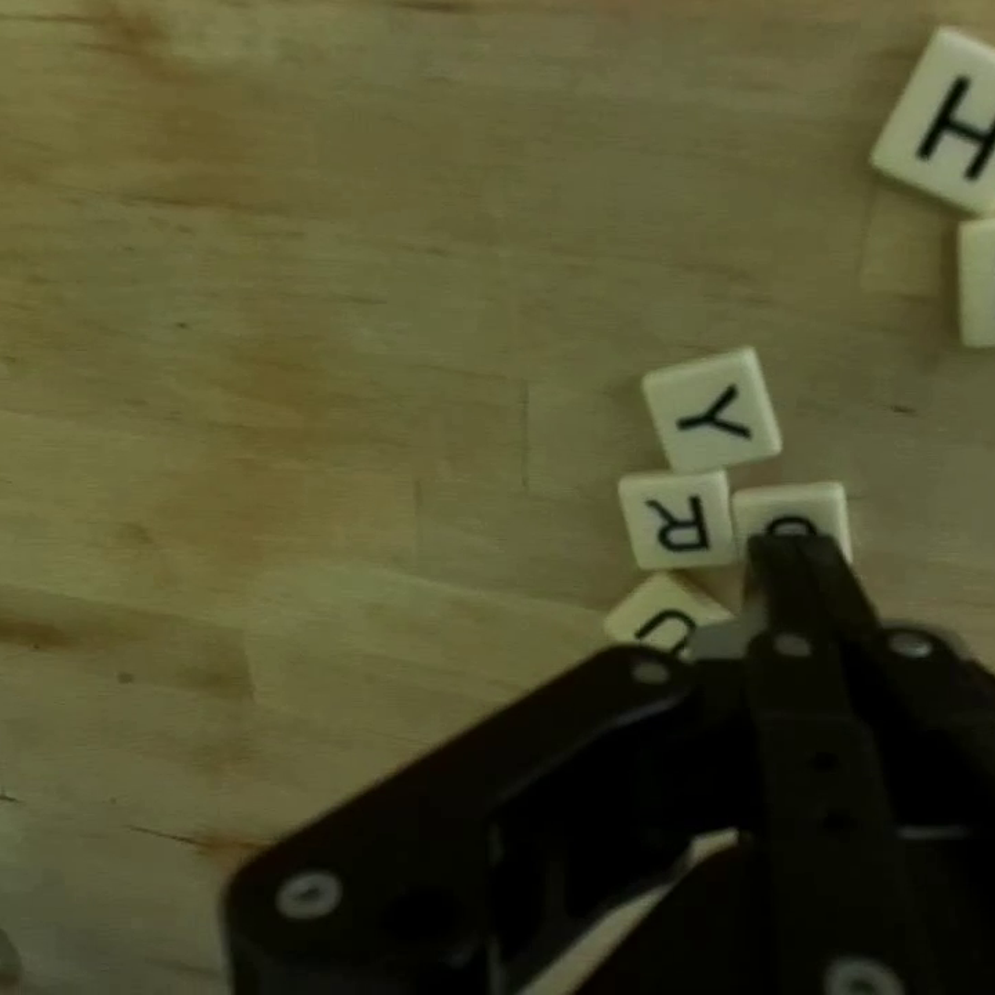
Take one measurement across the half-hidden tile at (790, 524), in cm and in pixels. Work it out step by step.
True span ≈ 1.9 cm
Edges: (735, 529), (849, 520)
Span in the image = √((849 - 735)² + (529 - 520)²) = 114 px
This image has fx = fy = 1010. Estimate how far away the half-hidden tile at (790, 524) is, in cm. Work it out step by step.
Distance from the camera = focal length · true span / span in the image = 1010 · 1.9 / 114 = 16.8 cm
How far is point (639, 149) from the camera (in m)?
0.148
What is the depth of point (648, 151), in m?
0.148
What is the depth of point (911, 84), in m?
0.132
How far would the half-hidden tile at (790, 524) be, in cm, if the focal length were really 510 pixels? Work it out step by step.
Distance from the camera = focal length · true span / span in the image = 510 · 1.9 / 114 = 8.5 cm
